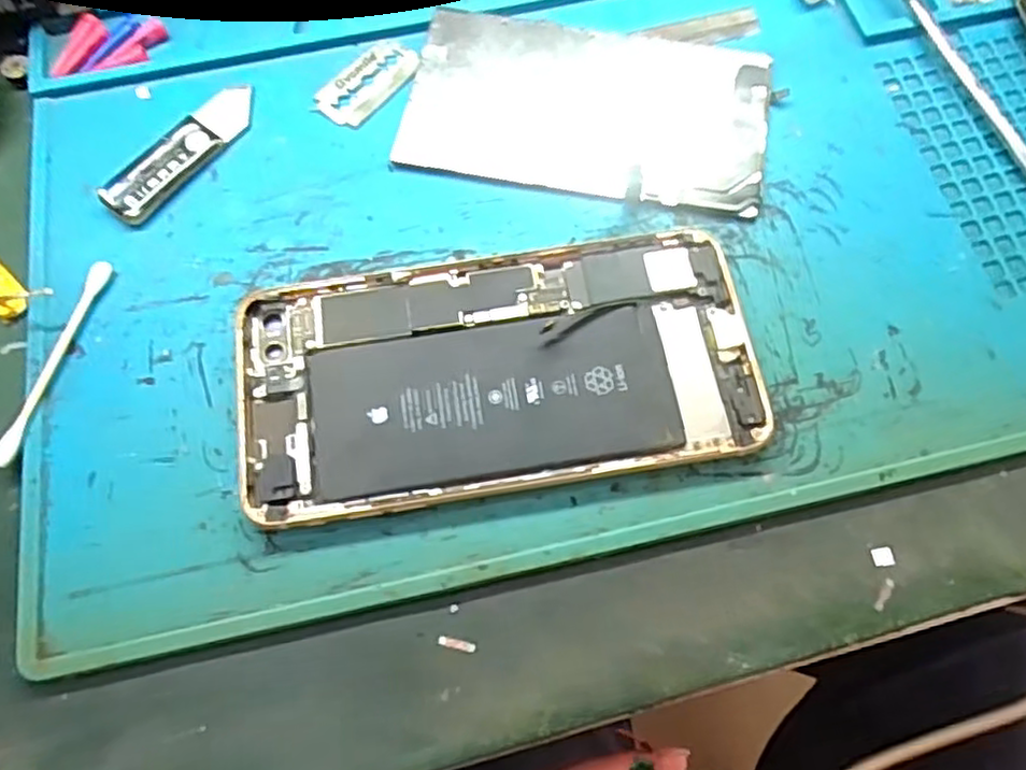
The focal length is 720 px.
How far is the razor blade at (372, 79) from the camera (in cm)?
26.8
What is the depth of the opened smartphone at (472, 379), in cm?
22.4
